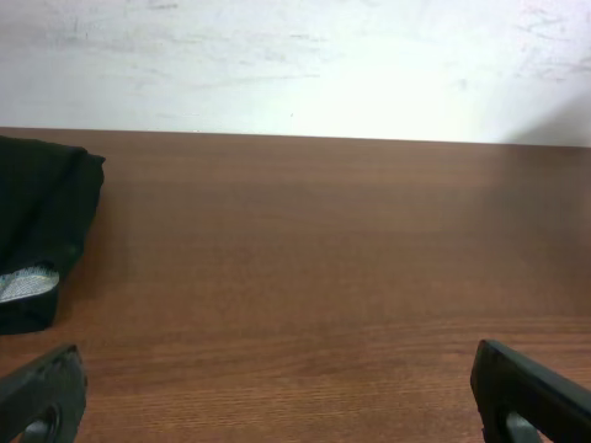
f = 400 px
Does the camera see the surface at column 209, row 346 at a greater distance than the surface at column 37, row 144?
Nope
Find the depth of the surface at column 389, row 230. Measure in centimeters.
44 cm
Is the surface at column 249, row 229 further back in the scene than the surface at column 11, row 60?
Nope
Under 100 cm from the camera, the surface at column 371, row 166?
Yep
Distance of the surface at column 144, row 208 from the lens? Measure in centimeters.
42 cm
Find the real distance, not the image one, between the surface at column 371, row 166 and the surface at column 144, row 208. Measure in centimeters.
31 cm
